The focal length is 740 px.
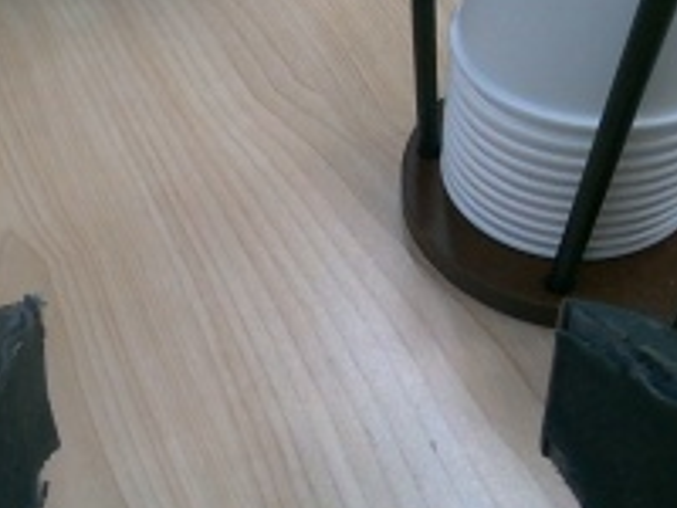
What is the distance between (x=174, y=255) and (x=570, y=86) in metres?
0.132

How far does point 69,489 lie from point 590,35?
0.565 feet

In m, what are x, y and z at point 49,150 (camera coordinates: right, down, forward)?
(-0.115, -0.041, 0.284)

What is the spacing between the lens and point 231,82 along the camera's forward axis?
30.2 cm

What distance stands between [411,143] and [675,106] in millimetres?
90

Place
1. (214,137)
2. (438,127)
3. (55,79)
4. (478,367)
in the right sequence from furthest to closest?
(55,79) > (214,137) > (438,127) > (478,367)

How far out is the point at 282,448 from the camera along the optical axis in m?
0.200

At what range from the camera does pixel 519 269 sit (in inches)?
8.65

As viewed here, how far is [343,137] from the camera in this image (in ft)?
0.907

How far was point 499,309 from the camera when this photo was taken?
22.3 centimetres

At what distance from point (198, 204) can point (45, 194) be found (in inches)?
2.41

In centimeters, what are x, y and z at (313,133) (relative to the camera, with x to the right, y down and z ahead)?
(-1.0, -4.4, 27.9)

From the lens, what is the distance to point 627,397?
0.277 ft

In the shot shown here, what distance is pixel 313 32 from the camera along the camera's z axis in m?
0.318

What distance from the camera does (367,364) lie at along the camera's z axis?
21.6 cm

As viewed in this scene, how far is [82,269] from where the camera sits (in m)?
0.245

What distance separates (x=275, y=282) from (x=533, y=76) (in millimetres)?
98

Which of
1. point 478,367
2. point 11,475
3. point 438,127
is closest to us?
point 11,475

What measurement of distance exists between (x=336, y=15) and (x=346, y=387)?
180 mm

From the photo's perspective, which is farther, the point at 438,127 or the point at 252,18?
the point at 252,18

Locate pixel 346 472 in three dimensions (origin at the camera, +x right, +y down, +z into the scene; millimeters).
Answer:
(2, 58, 195)

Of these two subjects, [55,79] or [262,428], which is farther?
[55,79]

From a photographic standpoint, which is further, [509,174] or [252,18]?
[252,18]
